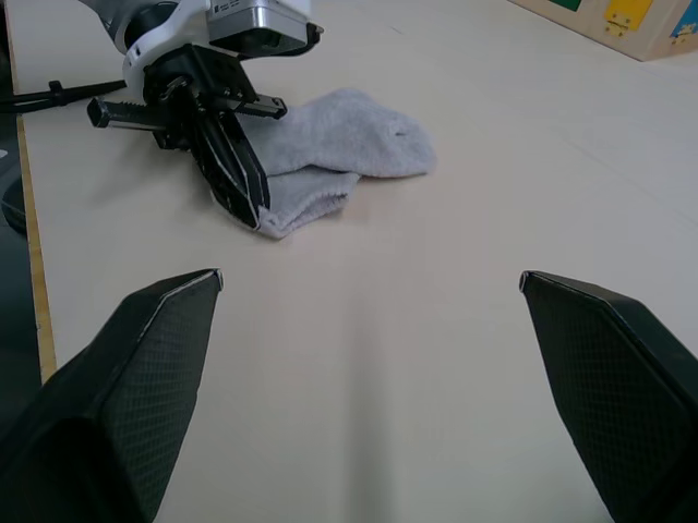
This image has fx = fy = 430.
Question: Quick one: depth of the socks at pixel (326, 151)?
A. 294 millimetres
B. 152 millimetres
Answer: A. 294 millimetres

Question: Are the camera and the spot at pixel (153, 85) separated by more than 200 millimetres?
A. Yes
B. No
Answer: A. Yes

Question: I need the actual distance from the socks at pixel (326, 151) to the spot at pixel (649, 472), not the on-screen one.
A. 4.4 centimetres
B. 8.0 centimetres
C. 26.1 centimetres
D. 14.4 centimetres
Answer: C. 26.1 centimetres

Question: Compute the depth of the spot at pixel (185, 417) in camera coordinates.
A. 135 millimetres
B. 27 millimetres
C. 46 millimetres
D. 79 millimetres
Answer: D. 79 millimetres

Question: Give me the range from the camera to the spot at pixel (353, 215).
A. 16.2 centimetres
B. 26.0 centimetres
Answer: B. 26.0 centimetres

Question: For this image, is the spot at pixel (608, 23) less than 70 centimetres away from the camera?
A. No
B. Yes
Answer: B. Yes

